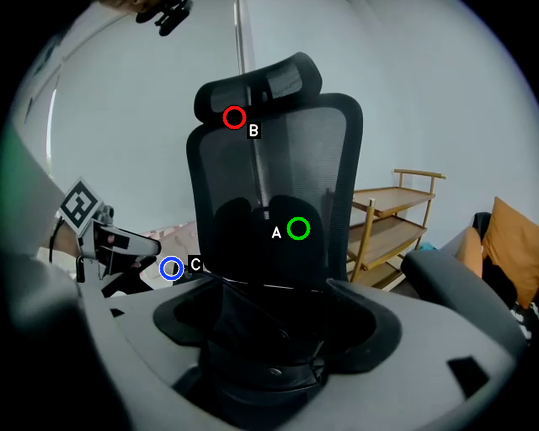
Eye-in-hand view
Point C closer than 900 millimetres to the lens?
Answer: yep
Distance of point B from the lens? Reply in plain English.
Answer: The depth of point B is 321 millimetres.
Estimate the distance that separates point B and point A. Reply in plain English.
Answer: Measured in 3D, the distance from point B to point A is 372 millimetres.
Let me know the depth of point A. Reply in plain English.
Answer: From the lens, point A is about 308 millimetres away.
